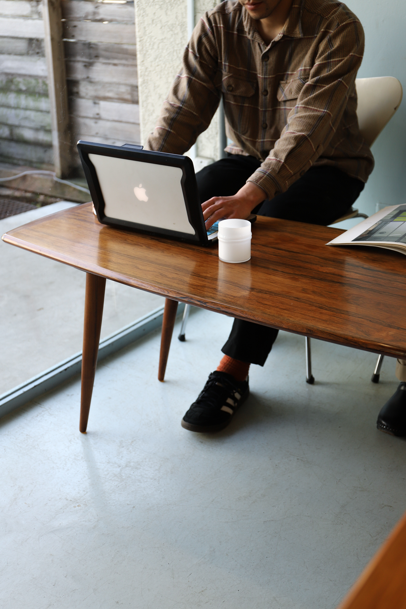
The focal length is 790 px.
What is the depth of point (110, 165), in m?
1.775
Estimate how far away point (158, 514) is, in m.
1.907
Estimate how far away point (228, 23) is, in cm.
217.0
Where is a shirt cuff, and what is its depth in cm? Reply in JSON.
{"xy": [267, 182], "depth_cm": 193.0}
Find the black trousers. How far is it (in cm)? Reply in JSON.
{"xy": [291, 204], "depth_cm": 209.2}
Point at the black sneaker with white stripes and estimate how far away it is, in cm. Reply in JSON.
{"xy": [216, 403], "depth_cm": 219.1}
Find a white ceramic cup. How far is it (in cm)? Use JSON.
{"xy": [234, 240], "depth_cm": 166.6}
